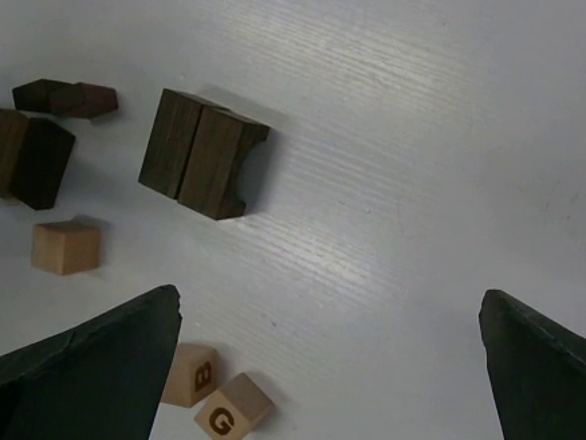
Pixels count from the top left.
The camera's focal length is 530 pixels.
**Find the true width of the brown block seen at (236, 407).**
Approximately 3.9 cm

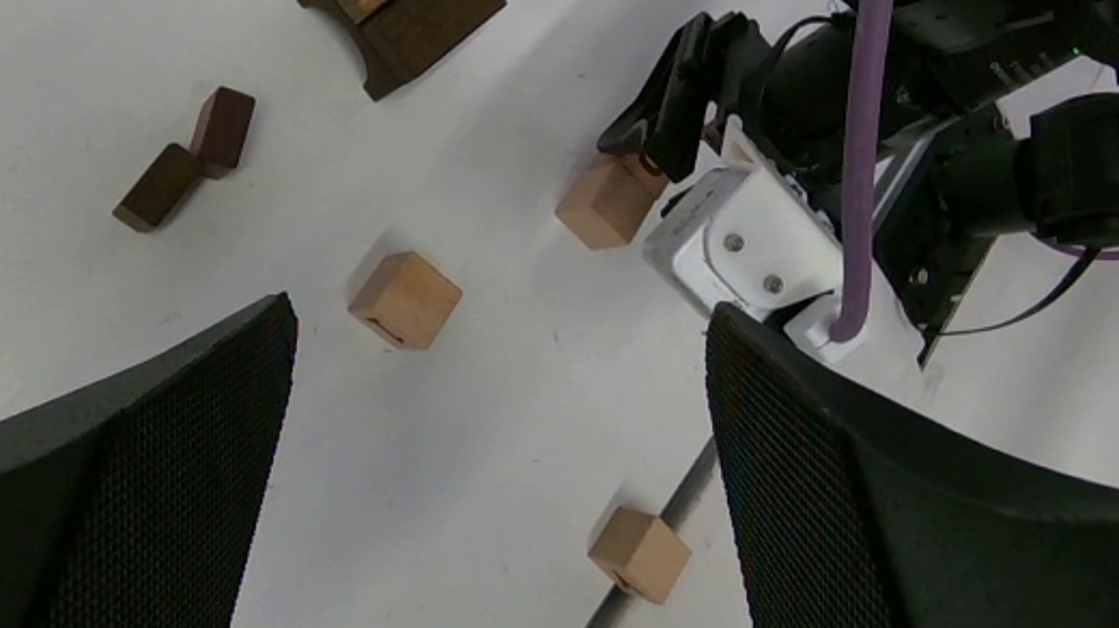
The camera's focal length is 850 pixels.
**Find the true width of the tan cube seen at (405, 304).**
Approximately 3.6 cm

